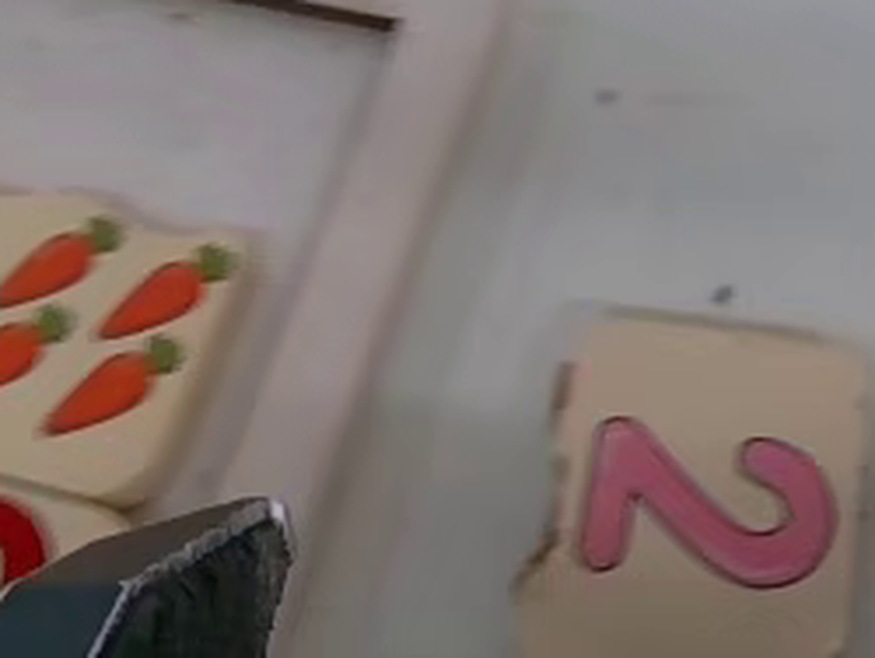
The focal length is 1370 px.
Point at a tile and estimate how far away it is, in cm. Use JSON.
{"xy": [687, 579], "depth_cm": 11.5}
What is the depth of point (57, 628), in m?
0.072
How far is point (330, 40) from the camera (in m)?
0.139
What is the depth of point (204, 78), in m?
0.137
